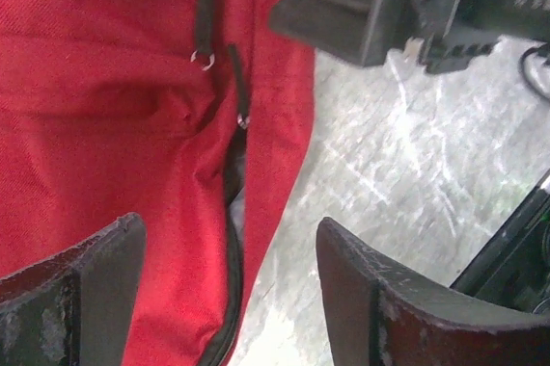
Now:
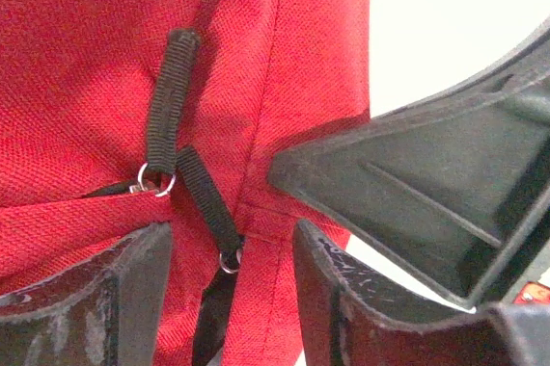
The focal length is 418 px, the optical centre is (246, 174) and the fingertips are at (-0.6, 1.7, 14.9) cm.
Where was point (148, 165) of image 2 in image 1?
[197, 51]
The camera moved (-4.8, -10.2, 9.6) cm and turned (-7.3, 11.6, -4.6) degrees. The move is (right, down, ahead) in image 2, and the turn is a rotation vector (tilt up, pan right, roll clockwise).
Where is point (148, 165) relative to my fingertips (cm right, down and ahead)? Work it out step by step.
Same point in image 1: (197, 51)
Lens distortion: small
Without the rotation = (197, 51) rotated by (7.3, -11.6, 4.6) degrees = (117, -24)
Disparity in y = -24 - 165 = -189 px
Pixels from centre = -24 - 174 = -198 px
Depth = (focal length * move down - pixels from centre * move ahead) / disparity = (418 * (-10.2) - (-198) * 9.6) / (-189) = (-4263.6 - (-1900.8)) / (-189) = -2362.8 / (-189) = 12.5 cm
Right of the camera = (x - centre x) * depth / focal length = (148 - 246) * 12.5 / 418 = -2.9 cm
Down from the camera = (y - centre y) * depth / focal length = (165 - 174) * 12.5 / 418 = -0.3 cm
Offset = (right, down, depth) - fingertips = (-2.9, -0.3, 12.5) - (-0.6, 1.7, 14.9) = (-2.3, -2.0, -2.4) cm
Between the fingers? no
